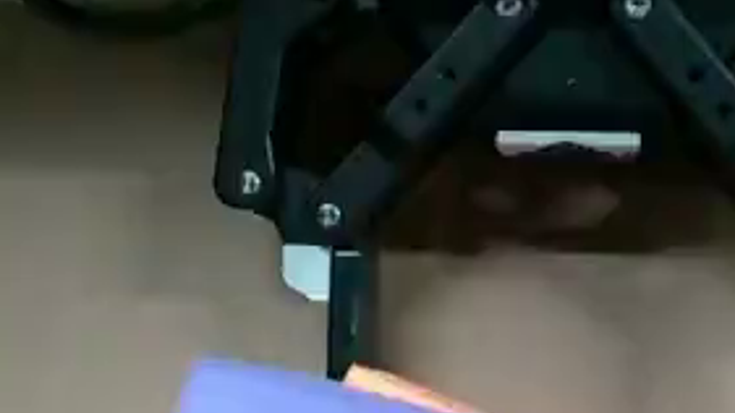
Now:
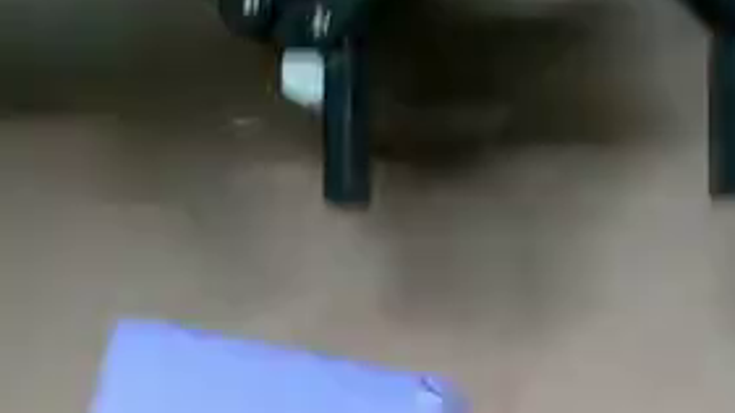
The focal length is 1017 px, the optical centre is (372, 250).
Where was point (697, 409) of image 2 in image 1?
out of view
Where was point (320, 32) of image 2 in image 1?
moved
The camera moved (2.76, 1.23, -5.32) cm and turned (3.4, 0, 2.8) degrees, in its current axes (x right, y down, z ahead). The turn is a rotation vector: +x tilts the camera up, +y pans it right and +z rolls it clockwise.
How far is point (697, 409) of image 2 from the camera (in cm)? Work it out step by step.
Same point in image 1: out of view, so can't triangulate
Depth by eye: about 27.9 cm
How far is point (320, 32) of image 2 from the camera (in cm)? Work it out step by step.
Same point in image 1: it moved, so can't triangulate
Depth by eye: about 23.7 cm
